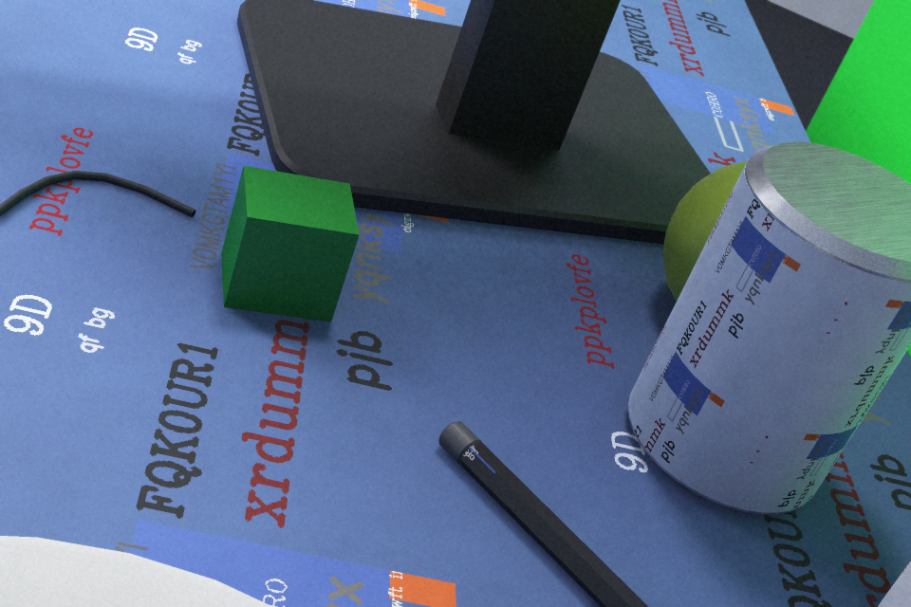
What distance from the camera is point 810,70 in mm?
2608

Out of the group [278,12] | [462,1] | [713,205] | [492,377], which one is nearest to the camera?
[492,377]

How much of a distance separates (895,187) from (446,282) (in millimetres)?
170

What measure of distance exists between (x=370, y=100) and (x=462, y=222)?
0.08m

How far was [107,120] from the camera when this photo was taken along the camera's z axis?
1.758 ft

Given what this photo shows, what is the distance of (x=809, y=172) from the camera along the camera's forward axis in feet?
1.41

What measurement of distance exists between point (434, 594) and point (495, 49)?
267mm

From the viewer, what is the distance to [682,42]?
2.616ft

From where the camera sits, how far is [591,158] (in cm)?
61.7

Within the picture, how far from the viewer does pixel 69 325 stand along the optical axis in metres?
0.43

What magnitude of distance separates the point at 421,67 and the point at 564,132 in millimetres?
80

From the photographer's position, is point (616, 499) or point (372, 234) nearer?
point (616, 499)

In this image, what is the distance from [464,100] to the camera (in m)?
0.58

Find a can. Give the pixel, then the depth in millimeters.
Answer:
(781,330), 416 millimeters

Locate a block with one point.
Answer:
(288,245)

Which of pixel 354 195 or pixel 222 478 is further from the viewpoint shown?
pixel 354 195

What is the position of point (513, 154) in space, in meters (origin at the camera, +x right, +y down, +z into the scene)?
(0.026, -0.067, 0.597)

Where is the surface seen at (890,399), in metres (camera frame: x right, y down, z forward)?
(0.178, 0.039, 0.549)

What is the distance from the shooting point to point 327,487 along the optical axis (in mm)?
410
